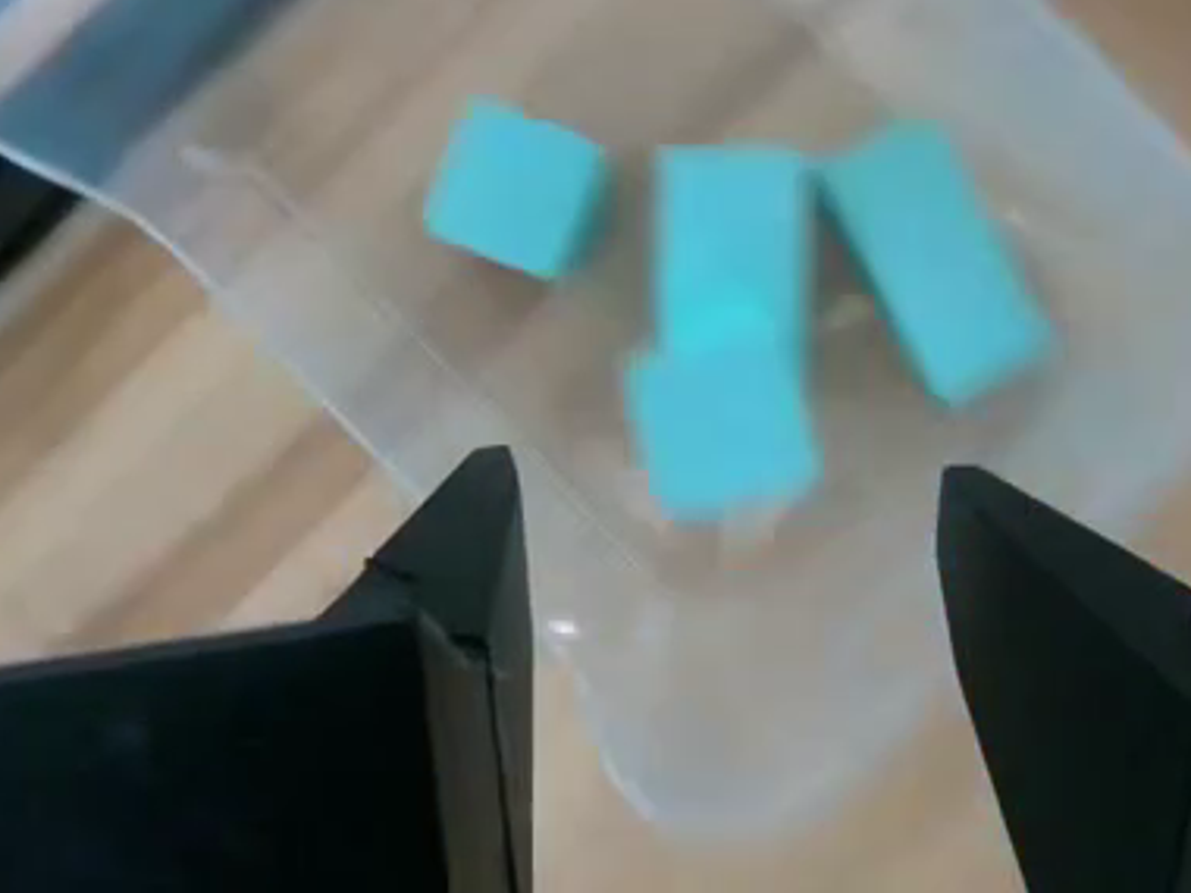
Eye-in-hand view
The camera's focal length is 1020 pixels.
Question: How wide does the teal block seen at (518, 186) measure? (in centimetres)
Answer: About 3.4 cm across.

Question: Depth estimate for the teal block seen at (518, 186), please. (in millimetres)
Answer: 218 mm or so.

